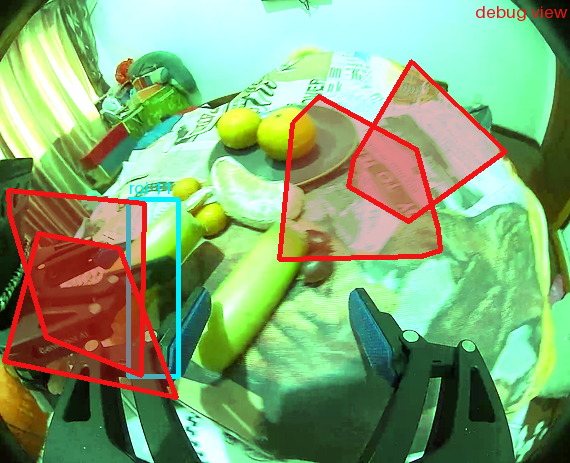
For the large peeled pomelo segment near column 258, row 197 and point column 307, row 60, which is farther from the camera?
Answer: Point column 307, row 60.
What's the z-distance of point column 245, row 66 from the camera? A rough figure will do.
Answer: 119 cm.
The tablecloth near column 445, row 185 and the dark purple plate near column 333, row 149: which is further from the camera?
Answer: The dark purple plate.
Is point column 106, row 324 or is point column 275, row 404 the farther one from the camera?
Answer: Point column 275, row 404.
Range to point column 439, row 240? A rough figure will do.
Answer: 14 cm.
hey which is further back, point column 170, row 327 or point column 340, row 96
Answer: Point column 340, row 96.
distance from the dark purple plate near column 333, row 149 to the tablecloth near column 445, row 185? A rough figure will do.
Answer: 13 cm.
